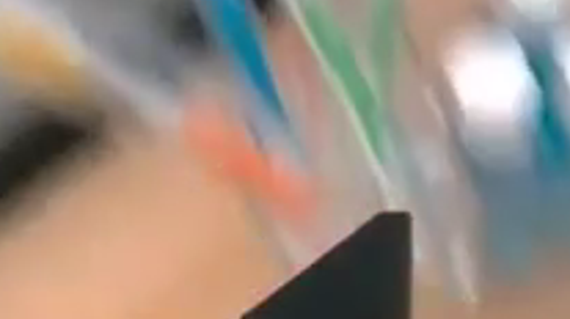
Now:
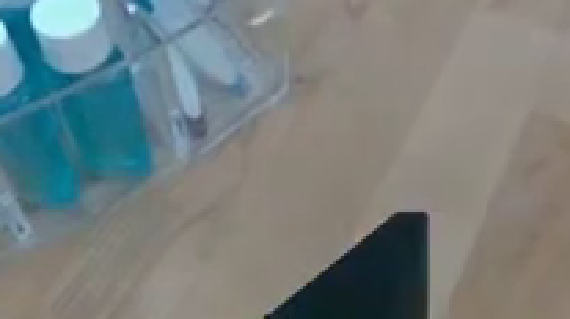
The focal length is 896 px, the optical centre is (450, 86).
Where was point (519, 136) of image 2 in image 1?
out of view
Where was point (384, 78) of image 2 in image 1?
out of view
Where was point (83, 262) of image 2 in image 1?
out of view
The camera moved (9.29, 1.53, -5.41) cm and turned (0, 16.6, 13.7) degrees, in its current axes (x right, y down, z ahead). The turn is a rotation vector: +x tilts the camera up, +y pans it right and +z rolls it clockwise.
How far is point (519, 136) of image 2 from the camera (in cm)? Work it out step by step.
In image 1: out of view, so can't triangulate
Estimated depth ≈ 39.8 cm
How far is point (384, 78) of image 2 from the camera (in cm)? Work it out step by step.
In image 1: out of view, so can't triangulate
Estimated depth ≈ 41.0 cm
